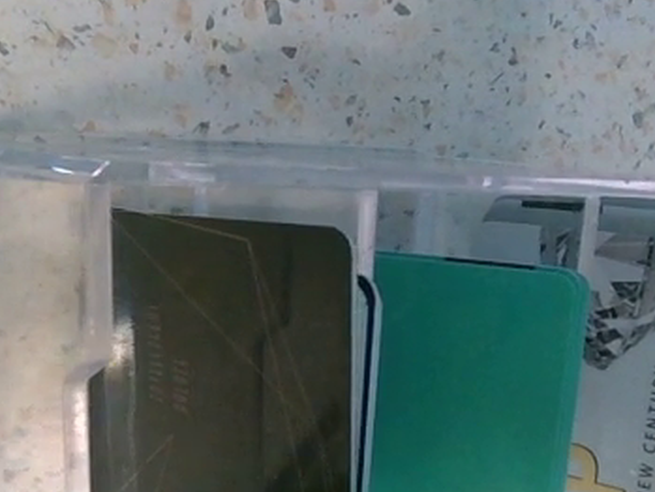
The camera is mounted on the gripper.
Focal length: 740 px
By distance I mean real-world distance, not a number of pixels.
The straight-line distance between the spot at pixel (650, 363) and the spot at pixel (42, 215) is 4in.
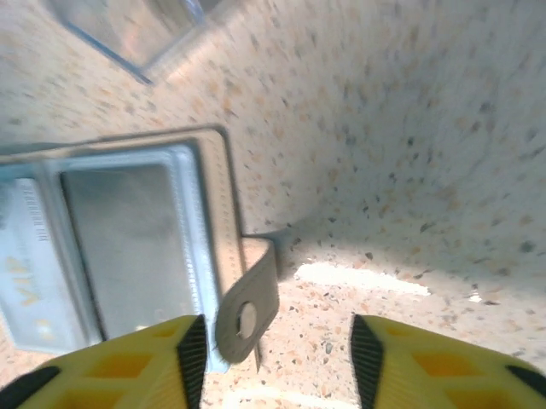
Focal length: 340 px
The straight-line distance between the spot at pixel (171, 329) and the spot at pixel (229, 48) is 3in.
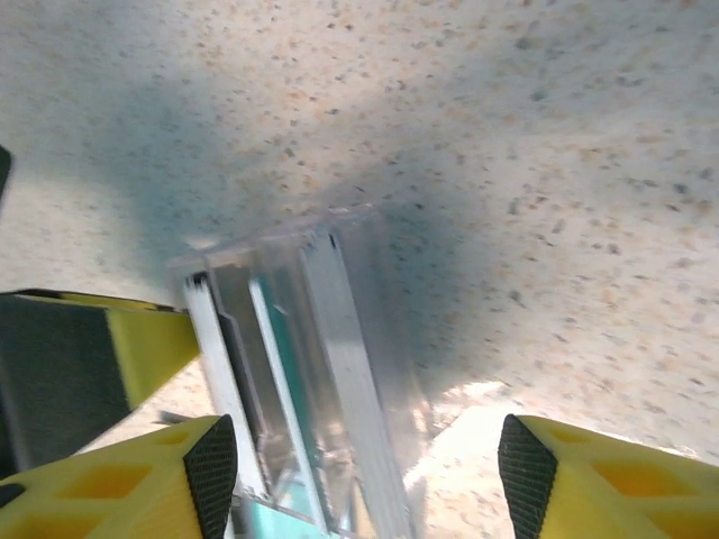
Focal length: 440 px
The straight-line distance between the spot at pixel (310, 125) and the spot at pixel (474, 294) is 4in.
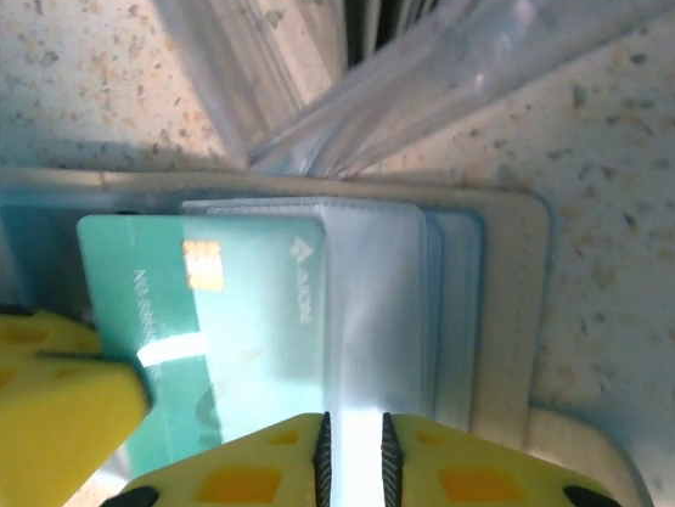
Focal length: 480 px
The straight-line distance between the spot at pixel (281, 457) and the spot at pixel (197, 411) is 2in.
